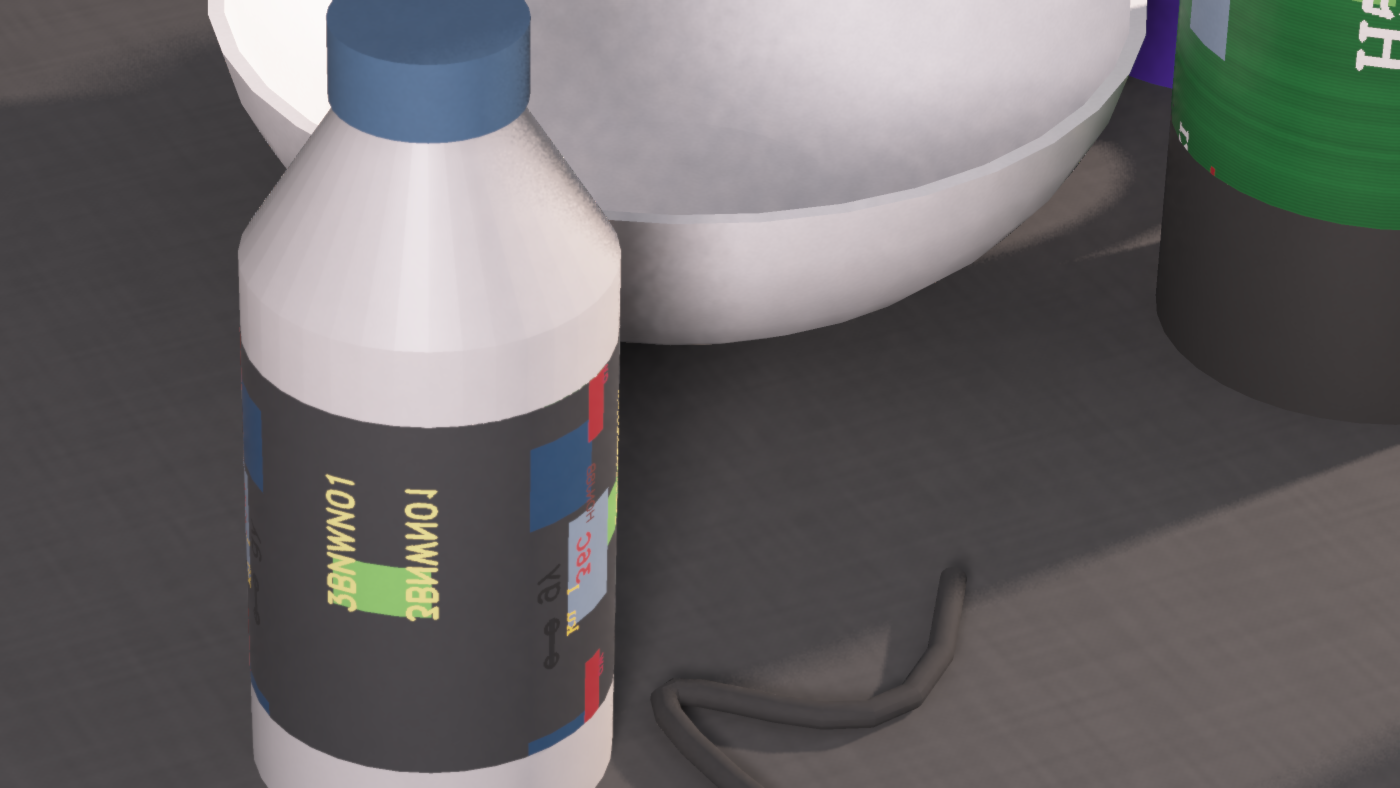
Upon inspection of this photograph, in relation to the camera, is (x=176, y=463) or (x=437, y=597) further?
(x=176, y=463)

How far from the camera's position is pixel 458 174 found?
0.739 m

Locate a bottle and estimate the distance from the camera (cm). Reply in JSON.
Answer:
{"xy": [430, 424], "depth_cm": 74.6}

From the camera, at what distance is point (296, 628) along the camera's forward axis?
2.542 ft

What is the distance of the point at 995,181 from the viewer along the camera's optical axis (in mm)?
869

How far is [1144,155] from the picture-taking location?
0.978 metres

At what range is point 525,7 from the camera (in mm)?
745

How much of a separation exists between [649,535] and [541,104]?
5.58 inches

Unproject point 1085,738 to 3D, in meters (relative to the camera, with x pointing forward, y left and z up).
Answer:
(0.817, -0.062, -0.056)

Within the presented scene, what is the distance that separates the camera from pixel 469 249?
74.0 centimetres

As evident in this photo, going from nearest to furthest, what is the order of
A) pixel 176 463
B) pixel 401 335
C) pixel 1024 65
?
pixel 401 335 < pixel 176 463 < pixel 1024 65

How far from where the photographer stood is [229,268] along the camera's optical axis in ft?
3.066

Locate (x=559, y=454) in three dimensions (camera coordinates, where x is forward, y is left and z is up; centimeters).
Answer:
(75.8, 2.1, -0.9)

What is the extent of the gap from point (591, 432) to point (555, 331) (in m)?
0.024

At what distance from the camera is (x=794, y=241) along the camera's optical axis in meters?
0.856

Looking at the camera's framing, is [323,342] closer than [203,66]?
Yes

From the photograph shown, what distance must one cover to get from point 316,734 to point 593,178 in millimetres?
202

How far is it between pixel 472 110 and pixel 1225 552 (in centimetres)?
19.0
